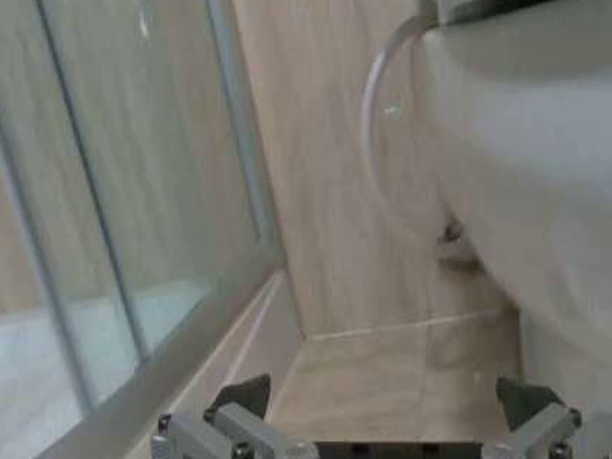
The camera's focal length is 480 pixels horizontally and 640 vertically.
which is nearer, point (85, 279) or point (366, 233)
point (85, 279)
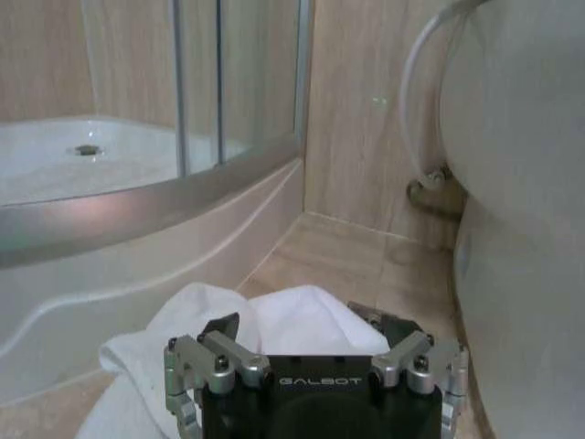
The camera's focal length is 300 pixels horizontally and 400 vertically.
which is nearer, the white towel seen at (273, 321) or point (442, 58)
white towel seen at (273, 321)
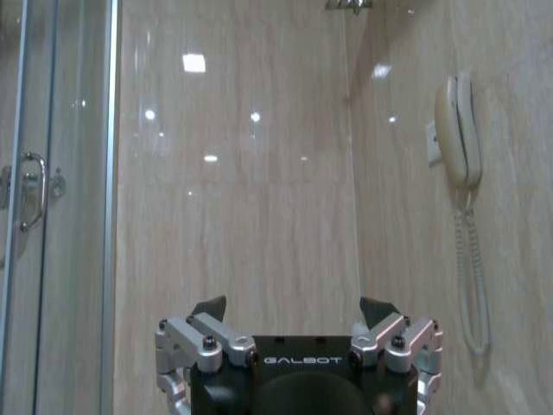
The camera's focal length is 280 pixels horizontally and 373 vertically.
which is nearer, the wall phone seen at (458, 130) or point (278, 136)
wall phone seen at (458, 130)
